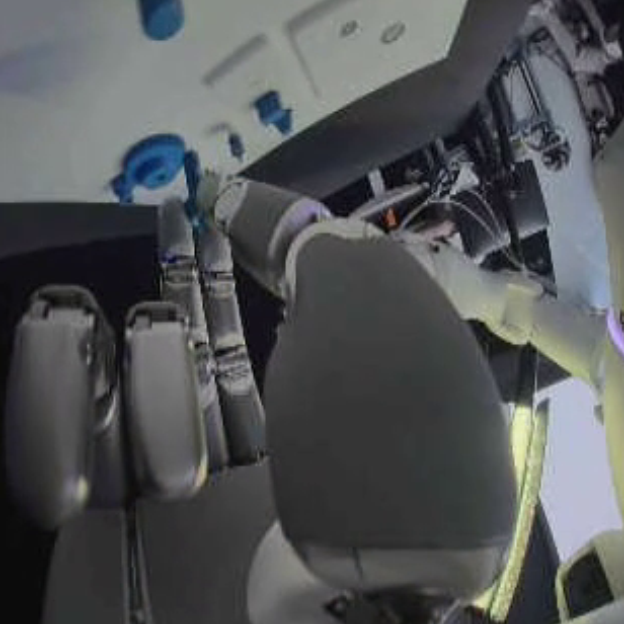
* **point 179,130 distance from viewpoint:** 19 cm
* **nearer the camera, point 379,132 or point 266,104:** Point 266,104
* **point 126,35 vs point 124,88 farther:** Point 124,88
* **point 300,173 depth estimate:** 46 cm
